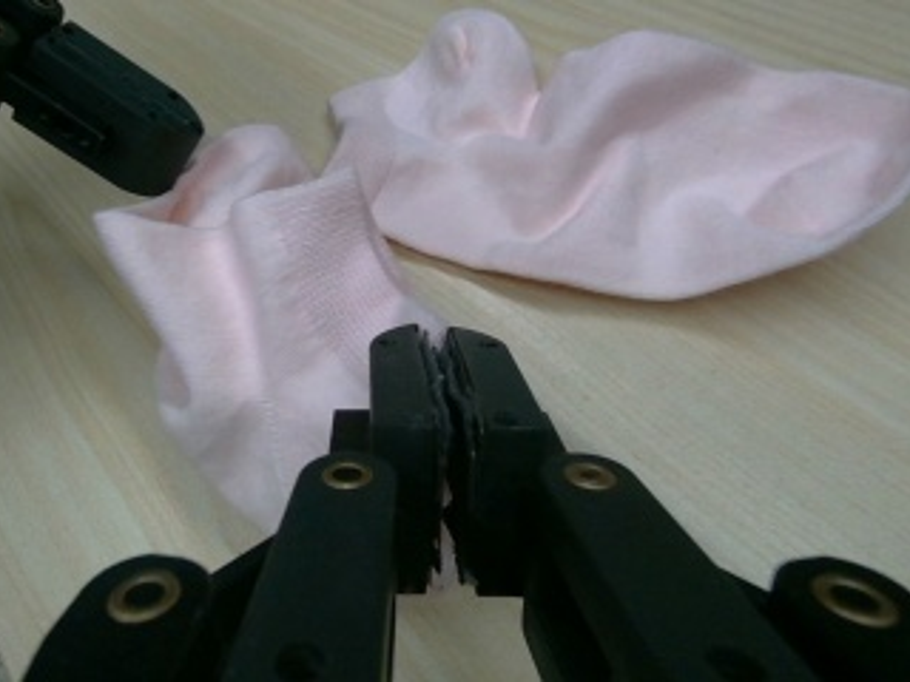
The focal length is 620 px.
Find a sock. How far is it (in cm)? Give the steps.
Pixel: (658, 177)
Endpoints: (335, 106), (888, 211)
Size in pixels = √((888 − 335)² + (211 − 106)²) = 563 px
Actual size ≈ 16.4 cm
Depth = focal length × actual size ÷ size in pixels = 620 × 16.4 ÷ 563 = 18.1 cm
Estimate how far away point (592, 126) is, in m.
0.171
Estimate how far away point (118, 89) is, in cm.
14.5
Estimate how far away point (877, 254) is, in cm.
16.6
